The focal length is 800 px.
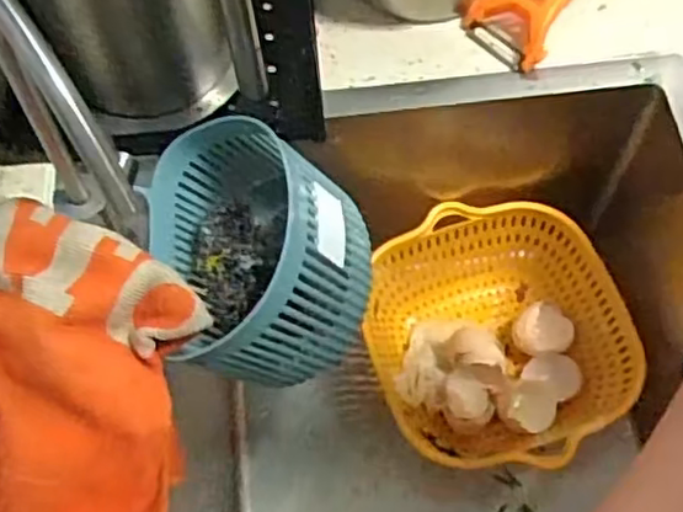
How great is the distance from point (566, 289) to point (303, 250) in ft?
0.990

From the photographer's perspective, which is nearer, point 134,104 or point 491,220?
point 134,104

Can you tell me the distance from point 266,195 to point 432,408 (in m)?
0.221

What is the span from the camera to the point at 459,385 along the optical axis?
0.651 m

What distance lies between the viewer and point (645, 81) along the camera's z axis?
21.86 inches

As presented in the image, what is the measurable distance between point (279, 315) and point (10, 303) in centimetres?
14.2

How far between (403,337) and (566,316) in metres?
0.140

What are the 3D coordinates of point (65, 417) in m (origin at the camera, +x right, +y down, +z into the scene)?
(-0.144, 0.085, 0.421)

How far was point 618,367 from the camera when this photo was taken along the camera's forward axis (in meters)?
0.621

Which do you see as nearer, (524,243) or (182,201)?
(182,201)

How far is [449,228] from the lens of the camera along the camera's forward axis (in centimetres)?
66.1

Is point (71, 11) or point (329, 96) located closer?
point (71, 11)

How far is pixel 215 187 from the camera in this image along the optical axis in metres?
0.544

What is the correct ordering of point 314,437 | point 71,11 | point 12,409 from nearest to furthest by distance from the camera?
1. point 12,409
2. point 71,11
3. point 314,437

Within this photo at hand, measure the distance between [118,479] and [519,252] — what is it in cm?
40.7

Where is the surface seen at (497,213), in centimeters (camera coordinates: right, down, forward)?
(12.9, -3.5, 65.8)

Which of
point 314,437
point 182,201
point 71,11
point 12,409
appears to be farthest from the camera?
point 314,437

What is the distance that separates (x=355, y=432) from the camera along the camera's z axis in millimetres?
663

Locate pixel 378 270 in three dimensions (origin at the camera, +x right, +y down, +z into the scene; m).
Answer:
(0.031, 0.012, 0.667)

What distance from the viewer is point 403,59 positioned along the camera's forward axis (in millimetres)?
571

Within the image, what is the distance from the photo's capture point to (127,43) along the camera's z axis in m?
0.502

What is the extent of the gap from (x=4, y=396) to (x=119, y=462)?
0.070 m

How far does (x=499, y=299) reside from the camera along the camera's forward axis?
711mm
